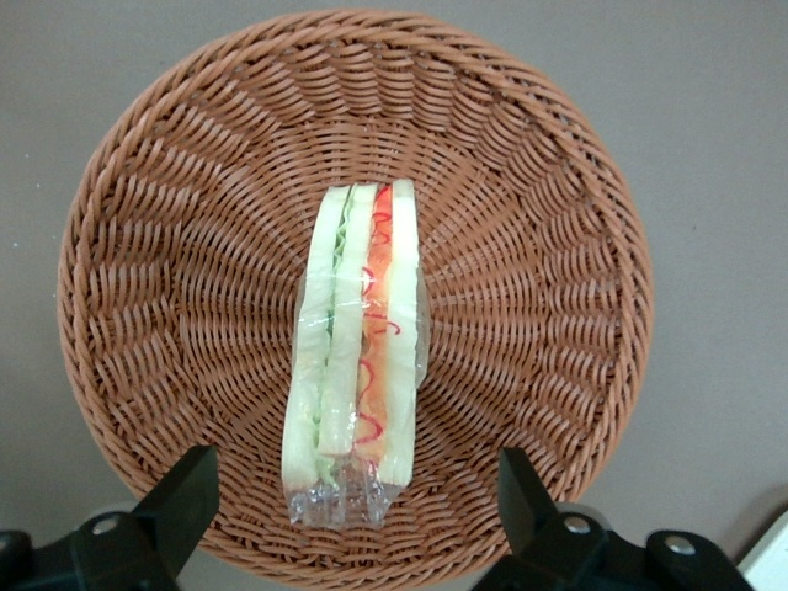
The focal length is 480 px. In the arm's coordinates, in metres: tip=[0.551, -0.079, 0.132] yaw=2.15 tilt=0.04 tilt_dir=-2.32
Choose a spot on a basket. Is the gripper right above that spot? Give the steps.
Basket: at (172, 186)
Spot straight below the gripper: (363, 447)
Gap right in the image ≈ -0.105 m
Gap up in the image ≈ 0.102 m
Image right, in the arm's axes = (cos(yaw), sin(yaw)) = (cos(2.15), sin(2.15)) = (-0.547, 0.837)
Image up, in the arm's axes = (-sin(yaw), cos(yaw)) = (-0.837, -0.547)
Move = gap right × image right + gap up × image up = -0.105 × (-0.547, 0.837) + 0.102 × (-0.837, -0.547) = (-0.028, -0.144) m
Goal = tip + move = (0.551, -0.079) + (-0.028, -0.144) = (0.523, -0.223) m
Length of the move = √((-0.028)² + (-0.144)²) = 0.147 m
Lined up (within 0.02 m)? 0.147 ≥ 0.02, so no
